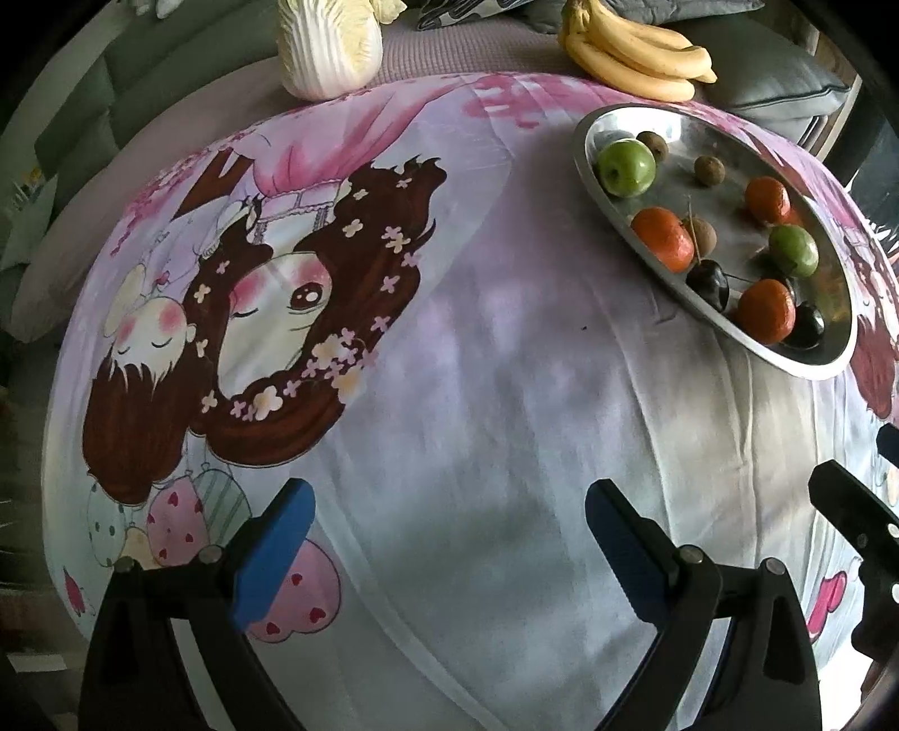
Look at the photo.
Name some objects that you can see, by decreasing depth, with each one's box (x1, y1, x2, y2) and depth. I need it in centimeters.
1. green fruit: [596, 139, 656, 198]; 15.3 cm
2. dark purple plum: [685, 259, 730, 313]; 13.6 cm
3. orange tangerine: [631, 206, 694, 273]; 13.4 cm

